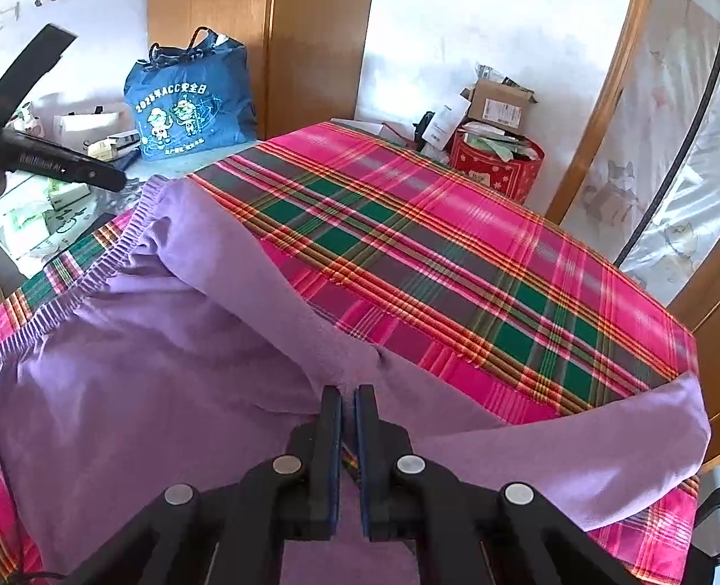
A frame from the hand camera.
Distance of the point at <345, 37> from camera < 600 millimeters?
no
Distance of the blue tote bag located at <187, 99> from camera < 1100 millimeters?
yes
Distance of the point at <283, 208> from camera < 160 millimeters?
no
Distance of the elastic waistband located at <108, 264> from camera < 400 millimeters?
yes
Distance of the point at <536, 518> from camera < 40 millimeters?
no
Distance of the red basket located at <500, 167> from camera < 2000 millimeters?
yes
